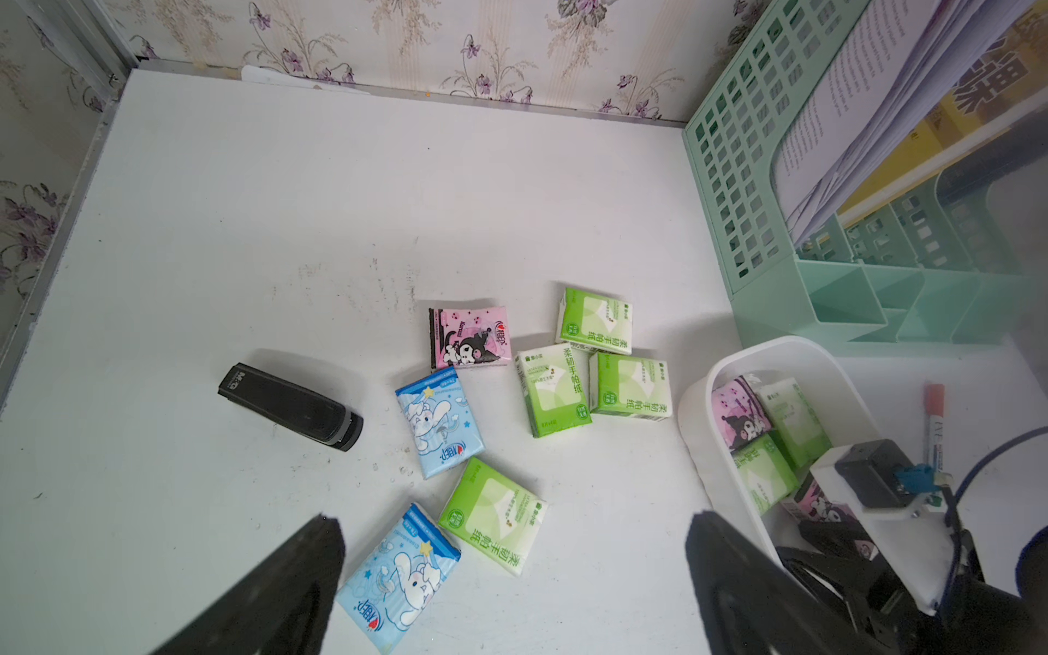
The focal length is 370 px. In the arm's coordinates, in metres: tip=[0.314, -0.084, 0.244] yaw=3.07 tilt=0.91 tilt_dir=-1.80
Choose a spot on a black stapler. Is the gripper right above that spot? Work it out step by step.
Black stapler: at (292, 405)
Spot straight below the gripper: (465, 509)
Gap right in the image ≈ -0.133 m
Gap up in the image ≈ 0.068 m
Image right, in the arm's axes = (cos(yaw), sin(yaw)) = (cos(3.07), sin(3.07)) = (-0.997, 0.072)
Image up, in the arm's axes = (-sin(yaw), cos(yaw)) = (-0.072, -0.997)
Move = gap right × image right + gap up × image up = -0.133 × (-0.997, 0.072) + 0.068 × (-0.072, -0.997) = (0.128, -0.077) m
Goal = tip + move = (0.314, -0.084) + (0.128, -0.077) = (0.442, -0.161) m
Distance to move = √(0.128² + (-0.077)²) = 0.149 m
Lined up (within 0.02 m)? 0.149 ≥ 0.02, so no
